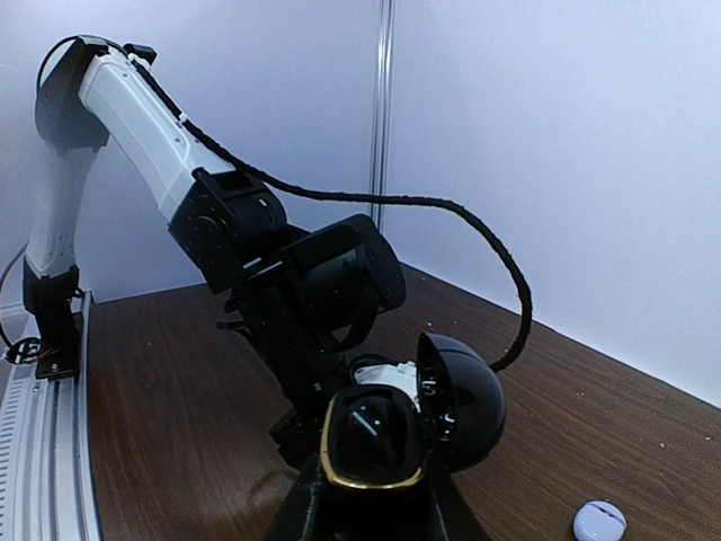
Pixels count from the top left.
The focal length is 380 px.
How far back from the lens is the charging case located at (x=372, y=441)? around 7.2 cm
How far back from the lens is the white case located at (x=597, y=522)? around 23.6 cm
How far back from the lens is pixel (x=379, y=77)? around 90.5 cm
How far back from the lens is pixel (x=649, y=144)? around 45.9 cm
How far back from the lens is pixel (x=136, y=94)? around 25.1 cm
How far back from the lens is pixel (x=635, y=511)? around 25.4 cm
